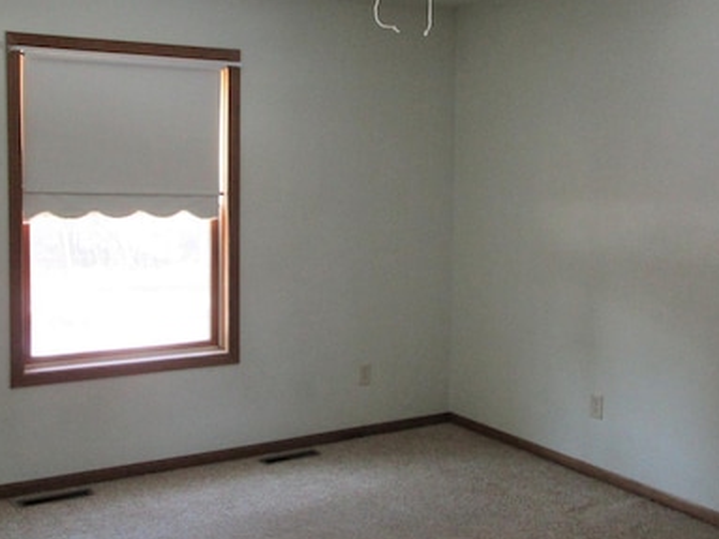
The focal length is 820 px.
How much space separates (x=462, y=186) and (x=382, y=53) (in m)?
0.92

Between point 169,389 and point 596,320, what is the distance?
84.3 inches

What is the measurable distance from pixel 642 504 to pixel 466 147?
2.13 m

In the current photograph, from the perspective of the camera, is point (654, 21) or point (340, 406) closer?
point (654, 21)

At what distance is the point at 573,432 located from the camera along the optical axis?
4.30 meters

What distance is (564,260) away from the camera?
14.1 ft

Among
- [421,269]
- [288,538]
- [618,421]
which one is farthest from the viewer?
[421,269]

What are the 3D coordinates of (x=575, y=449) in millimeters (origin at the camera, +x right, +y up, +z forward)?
(1086, -907, 4301)

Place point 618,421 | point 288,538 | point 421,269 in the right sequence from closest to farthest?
1. point 288,538
2. point 618,421
3. point 421,269

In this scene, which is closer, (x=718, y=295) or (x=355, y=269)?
(x=718, y=295)

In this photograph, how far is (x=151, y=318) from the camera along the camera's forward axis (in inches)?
161

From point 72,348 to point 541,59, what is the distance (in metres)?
2.79

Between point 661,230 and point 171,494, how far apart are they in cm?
254

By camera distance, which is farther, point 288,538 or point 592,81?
point 592,81

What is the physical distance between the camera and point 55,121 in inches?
144

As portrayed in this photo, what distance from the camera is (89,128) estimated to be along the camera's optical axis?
3739mm

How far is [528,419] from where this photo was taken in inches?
179

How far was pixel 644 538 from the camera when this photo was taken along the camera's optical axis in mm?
3498

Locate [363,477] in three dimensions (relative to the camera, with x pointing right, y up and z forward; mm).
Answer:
(13, -1014, 4089)

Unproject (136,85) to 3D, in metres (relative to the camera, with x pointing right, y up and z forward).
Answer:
(-1.07, 0.88, 3.83)

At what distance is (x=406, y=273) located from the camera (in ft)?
15.8

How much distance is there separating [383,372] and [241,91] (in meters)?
1.80

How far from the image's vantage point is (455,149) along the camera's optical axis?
16.2ft
